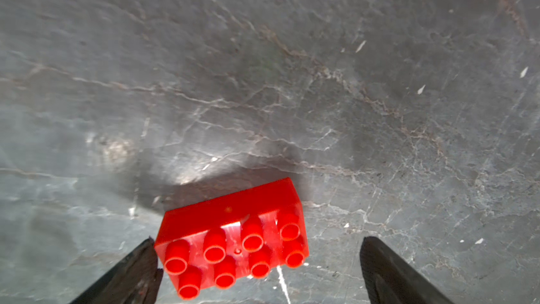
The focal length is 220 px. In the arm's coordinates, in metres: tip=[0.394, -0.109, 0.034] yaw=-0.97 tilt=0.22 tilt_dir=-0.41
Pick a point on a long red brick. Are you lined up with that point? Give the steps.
Long red brick: pixel (232, 238)
Where the gripper would land: (262, 255)
Offset right in the image ≈ -0.013 m
Offset up in the image ≈ 0.009 m
Image right, in the arm's axes = (cos(yaw), sin(yaw)) = (cos(-0.97), sin(-0.97)) = (0.565, -0.825)
Image up, in the arm's axes = (-sin(yaw), cos(yaw)) = (0.825, 0.565)
Move = offset right · image right + offset up · image up = -0.013 · (0.565, -0.825) + 0.009 · (0.825, 0.565) = (0.000, 0.016) m
New position = tip + move = (0.394, -0.109) + (0.000, 0.016) = (0.394, -0.093) m
Length of the move = √(0.000² + 0.016²) = 0.016 m
Lined up (within 0.02 m)? 0.016 < 0.02, so yes
